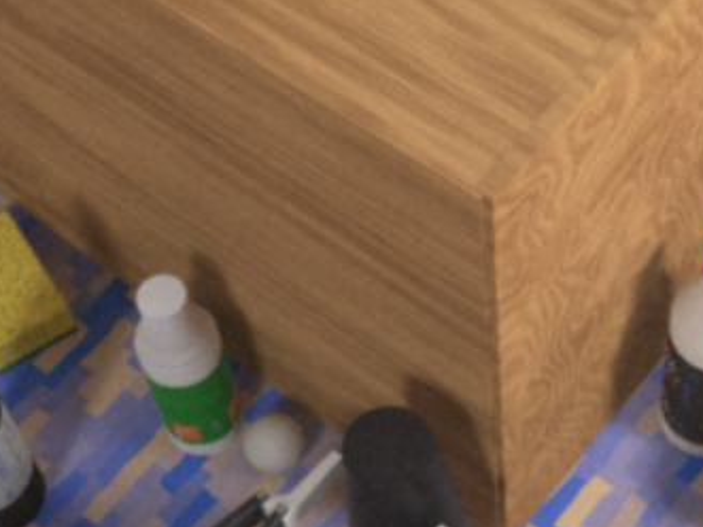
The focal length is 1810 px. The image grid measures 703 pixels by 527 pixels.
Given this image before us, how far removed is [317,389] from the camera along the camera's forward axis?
1.167 metres

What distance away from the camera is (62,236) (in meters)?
1.307

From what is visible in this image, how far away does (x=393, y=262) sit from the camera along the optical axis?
92.9cm

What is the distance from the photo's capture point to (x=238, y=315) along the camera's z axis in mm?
1165

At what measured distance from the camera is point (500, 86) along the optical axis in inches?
33.20

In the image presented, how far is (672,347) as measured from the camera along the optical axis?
3.589 ft

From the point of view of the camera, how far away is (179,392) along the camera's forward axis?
1.128 meters

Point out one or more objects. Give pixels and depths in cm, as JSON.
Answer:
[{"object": "sponge", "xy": [3, 292], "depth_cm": 124.7}, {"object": "cup", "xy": [398, 491], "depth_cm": 96.3}]

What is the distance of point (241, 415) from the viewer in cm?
120.7
